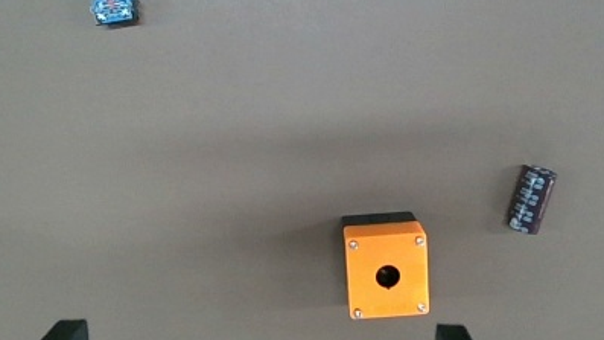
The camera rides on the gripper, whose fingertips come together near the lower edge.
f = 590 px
Q1. Looking down from my wrist, is the orange box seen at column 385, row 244 off to my left?
A1. No.

Q2. What is the projected distance from the fingertips to the orange box along the approach direction?
A2. 34.9 cm.

